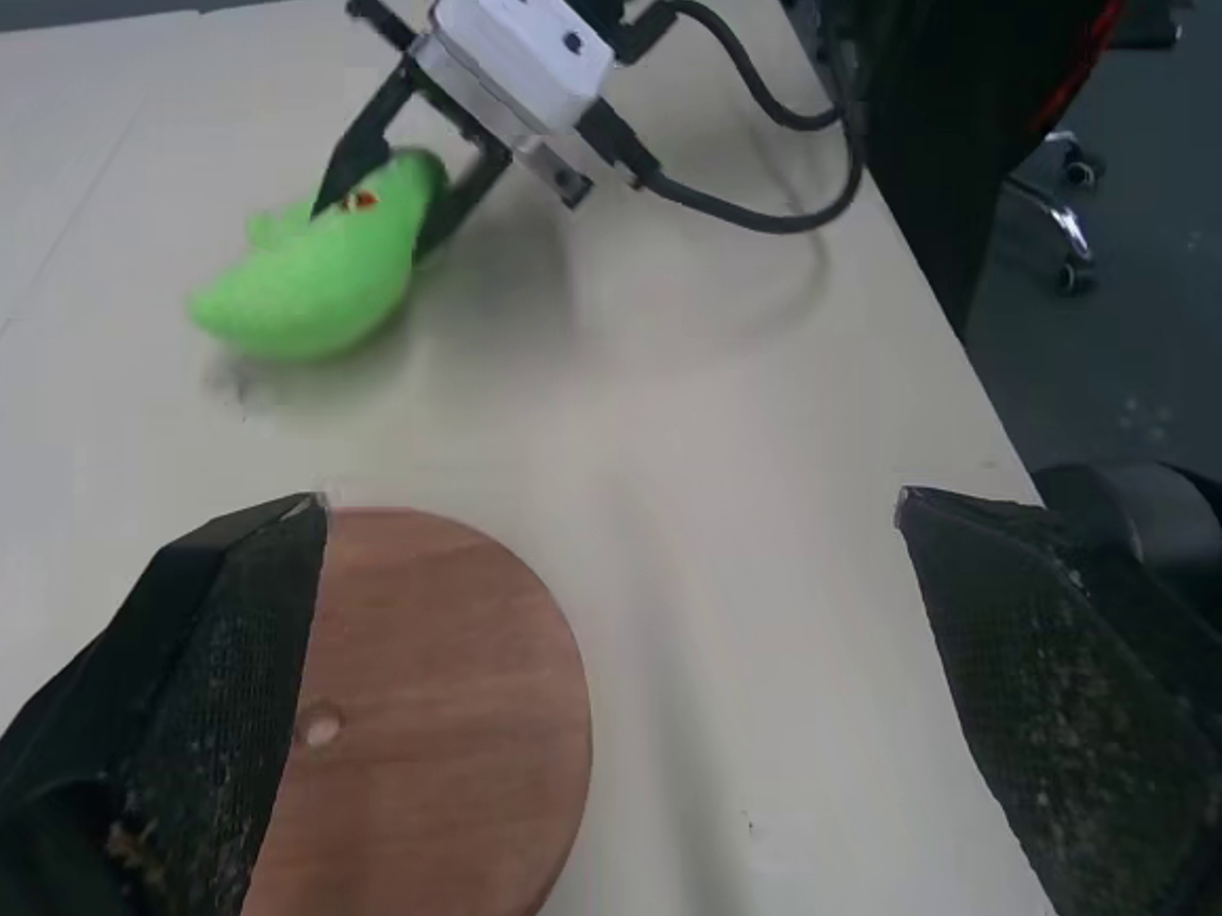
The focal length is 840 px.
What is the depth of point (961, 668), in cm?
8.7
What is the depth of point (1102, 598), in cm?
6.7
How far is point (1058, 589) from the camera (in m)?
0.07
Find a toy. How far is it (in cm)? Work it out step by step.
Location: (319, 277)
Edge pixels: (205, 330), (418, 229)
Apparent size = √((418 - 205)² + (330 - 229)²) = 236 px
Actual size ≈ 7.9 cm
Distance from the camera = focal length · actual size / apparent size = 840 · 7.9 / 236 = 28.1 cm
